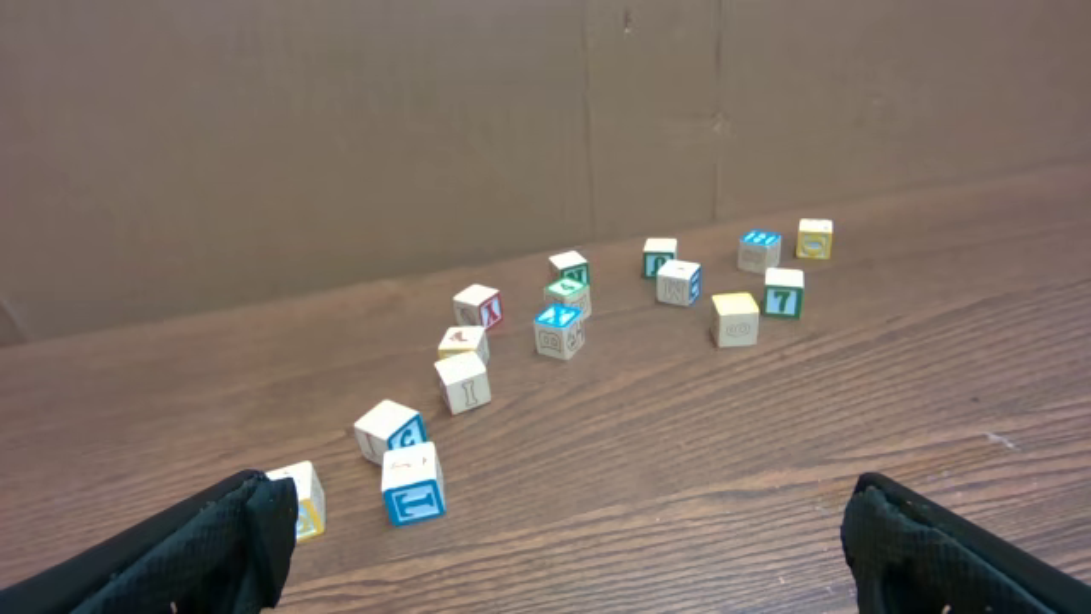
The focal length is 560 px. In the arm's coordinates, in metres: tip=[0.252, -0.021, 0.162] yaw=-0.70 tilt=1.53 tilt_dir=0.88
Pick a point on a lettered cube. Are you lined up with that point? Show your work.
Lettered cube: at (415, 500)
Where the gripper would land if lowered straight down: below the picture
Error right in the picture ≈ -0.087 m
Error up in the picture ≈ 0.149 m
Picture right, in the arm's axes = (cos(yaw), sin(yaw)) = (cos(-0.70), sin(-0.70)) = (0.765, -0.644)
Picture up, in the arm's axes = (-sin(yaw), cos(yaw)) = (0.644, 0.765)
Move = error right * picture right + error up * picture up = -0.087 * (0.765, -0.644) + 0.149 * (0.644, 0.765) = (0.029, 0.170) m
New position = tip + move = (0.252, -0.021) + (0.029, 0.170) = (0.281, 0.149) m
Distance to move = sqrt(0.029^2 + 0.170^2) = 0.172 m
Lined up (within 0.02 m)? 0.172 >= 0.02, so no
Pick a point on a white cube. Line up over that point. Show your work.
White cube: at (464, 376)
Where the gripper would land if lowered straight down: below the picture
Error right in the picture ≈ -0.071 m
Error up in the picture ≈ 0.246 m
Picture right, in the arm's axes = (cos(yaw), sin(yaw)) = (cos(-0.70), sin(-0.70)) = (0.765, -0.644)
Picture up, in the arm's axes = (-sin(yaw), cos(yaw)) = (0.644, 0.765)
Move = error right * picture right + error up * picture up = -0.071 * (0.765, -0.644) + 0.246 * (0.644, 0.765) = (0.104, 0.234) m
New position = tip + move = (0.252, -0.021) + (0.104, 0.234) = (0.356, 0.213) m
Distance to move = sqrt(0.104^2 + 0.234^2) = 0.256 m
Lined up before the move (within 0.02 m)? 0.256 >= 0.02, so no
